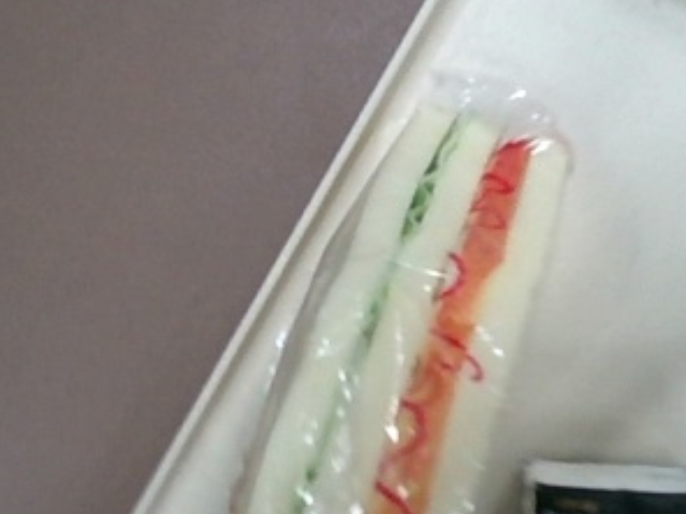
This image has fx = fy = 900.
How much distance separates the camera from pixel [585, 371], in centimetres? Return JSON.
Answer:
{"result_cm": 27.6}
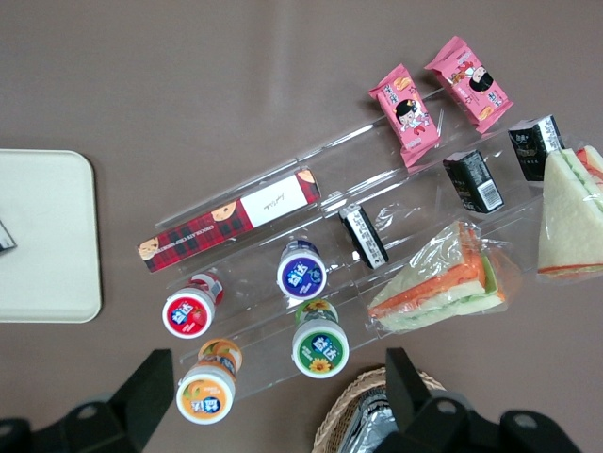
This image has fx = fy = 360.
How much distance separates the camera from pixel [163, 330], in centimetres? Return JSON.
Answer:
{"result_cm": 58.1}
